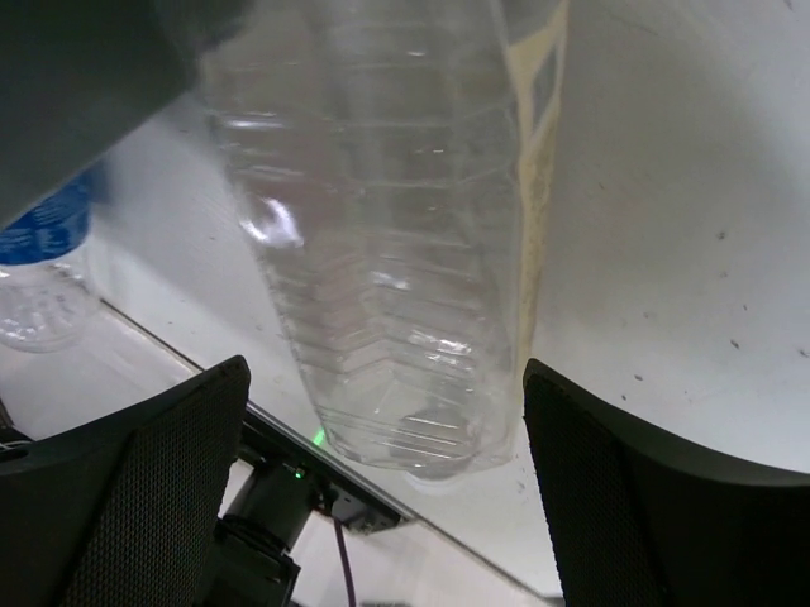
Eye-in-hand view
[request] In a list sorted by decreasing x-coordinate, would an object exactly at the image centre come after or before the labelled bottle @ 48,300?
[reply] before
[request] Suppose a hand presses on the camera-view right side of the blue label @ 55,226 and shoves it sideways; will the blue label @ 55,226 go toward the gripper or away from the gripper?
[reply] away from the gripper
